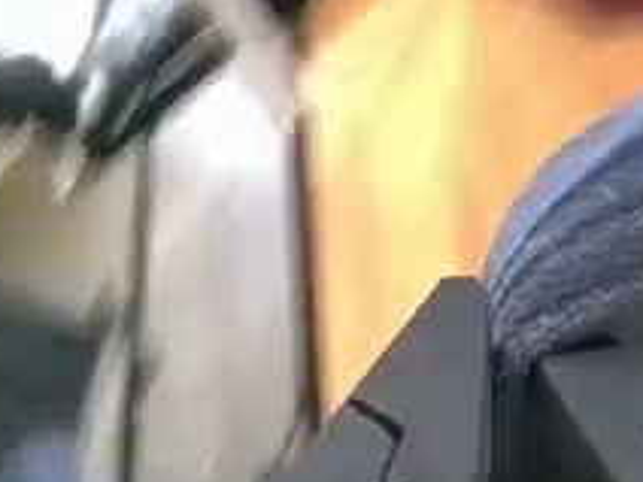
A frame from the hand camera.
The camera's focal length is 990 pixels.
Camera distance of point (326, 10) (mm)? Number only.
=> 735
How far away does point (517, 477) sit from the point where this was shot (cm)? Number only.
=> 9.1
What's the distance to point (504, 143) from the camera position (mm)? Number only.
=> 541
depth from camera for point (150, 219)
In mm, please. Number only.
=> 2823
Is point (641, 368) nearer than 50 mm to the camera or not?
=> no
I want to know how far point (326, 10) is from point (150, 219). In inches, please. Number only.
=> 84.5
